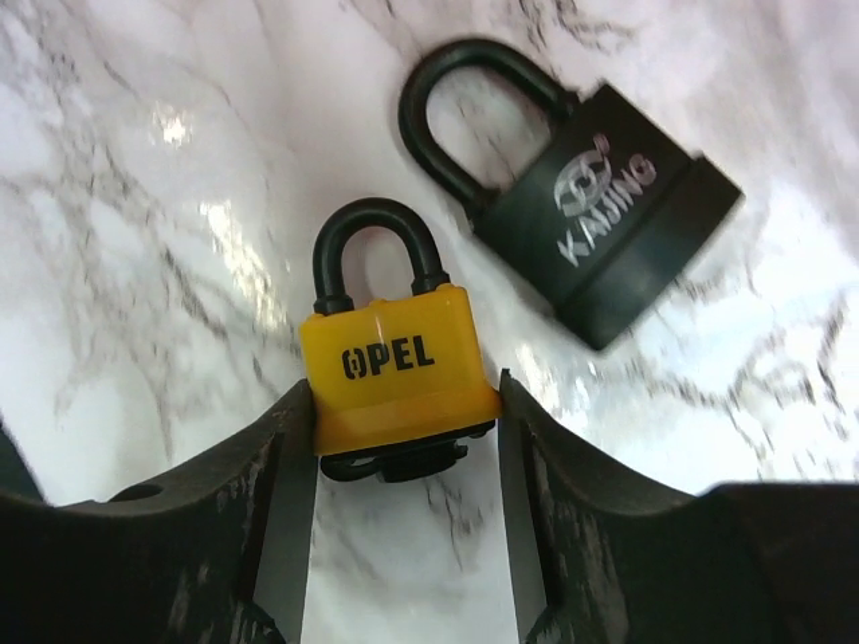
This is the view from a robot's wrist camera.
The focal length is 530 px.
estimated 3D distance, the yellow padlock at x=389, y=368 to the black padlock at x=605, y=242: 62 millimeters
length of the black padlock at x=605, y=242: 86 millimeters
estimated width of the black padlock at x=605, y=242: 51 millimeters
